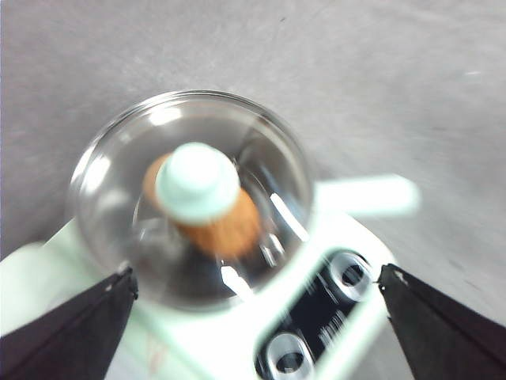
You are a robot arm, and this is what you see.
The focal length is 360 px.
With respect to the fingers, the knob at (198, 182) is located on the left.
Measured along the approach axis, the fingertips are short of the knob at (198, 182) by 0.086 m.
